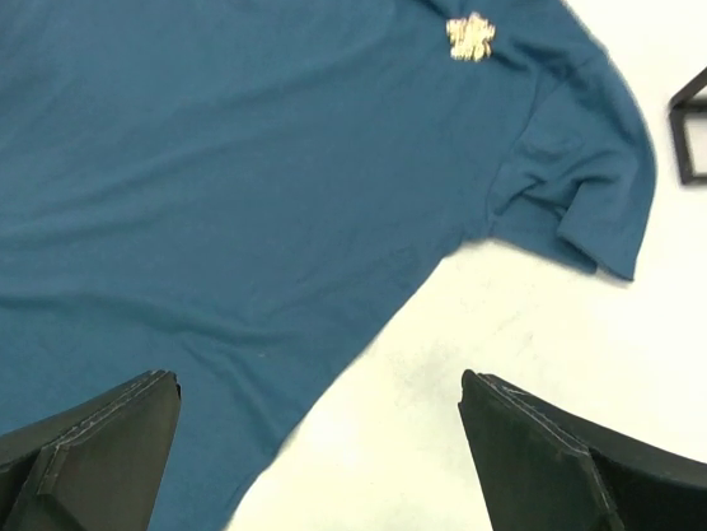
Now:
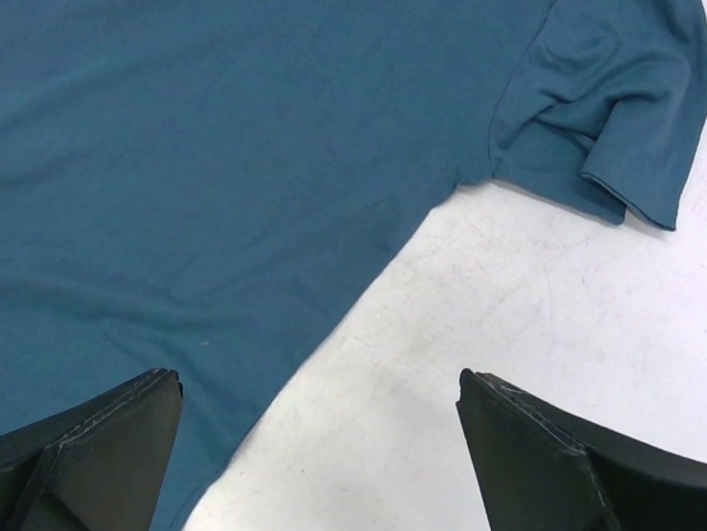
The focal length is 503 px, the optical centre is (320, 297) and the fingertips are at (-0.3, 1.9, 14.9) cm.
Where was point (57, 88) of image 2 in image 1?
[164, 162]
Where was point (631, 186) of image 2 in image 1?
[596, 245]
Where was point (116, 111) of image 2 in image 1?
[205, 179]
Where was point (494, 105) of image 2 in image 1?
[489, 182]
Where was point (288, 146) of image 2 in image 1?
[333, 207]
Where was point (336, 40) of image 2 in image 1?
[371, 134]
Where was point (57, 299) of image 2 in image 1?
[149, 316]
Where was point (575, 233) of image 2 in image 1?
[556, 279]
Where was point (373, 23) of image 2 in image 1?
[399, 123]
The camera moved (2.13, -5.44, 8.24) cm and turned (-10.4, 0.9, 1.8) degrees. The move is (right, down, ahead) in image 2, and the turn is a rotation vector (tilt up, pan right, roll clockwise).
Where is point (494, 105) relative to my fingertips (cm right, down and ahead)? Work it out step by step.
Match in image 1: (489, 182)
Lens distortion: small
With the camera's turn undone = (489, 182) rotated by (10.4, -0.9, -1.8) degrees = (485, 76)
Shift in y = 76 - 105 = -29 px
Pixels from centre = 76 - 297 = -221 px
Depth = (focal length × move down - pixels from centre × move ahead) / shift = (503 × (-5.44) - (-221) × 8.24) / (-29) = (-2736.32 - (-1821.04)) / (-29) = -915.28 / (-29) = 31.6 cm
Right of the camera ≈ 11.1 cm
Down from the camera ≈ -12.3 cm
From the fingertips = (right, down, depth) - fingertips = (11.1, -12.3, 31.6) - (-0.3, 1.9, 14.9) = (11.4, -14.2, 16.7) cm
Would closing now pinch that exact spot? no
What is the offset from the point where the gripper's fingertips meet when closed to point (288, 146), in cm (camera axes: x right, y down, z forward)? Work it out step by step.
Match in image 1: (333, 207)
Lens distortion: small
With the camera's turn undone = (333, 207) rotated by (10.4, -0.9, -1.8) degrees = (321, 108)
Shift in y = 108 - 146 = -38 px
Pixels from centre = 108 - 297 = -189 px
Depth = (focal length × move down - pixels from centre × move ahead) / shift = (503 × (-5.44) - (-189) × 8.24) / (-38) = (-2736.32 - (-1557.36)) / (-38) = -1178.96 / (-38) = 31.0 cm
Right of the camera = (x - centre x) × depth / focal length = (288 - 320) × 31.0 / 503 = -2.0 cm
Down from the camera = (y - centre y) × depth / focal length = (146 - 297) × 31.0 / 503 = -9.3 cm
From the fingertips = (right, down, depth) - fingertips = (-2.0, -9.3, 31.0) - (-0.3, 1.9, 14.9) = (-1.7, -11.2, 16.1) cm
Would closing now pinch that exact spot? no
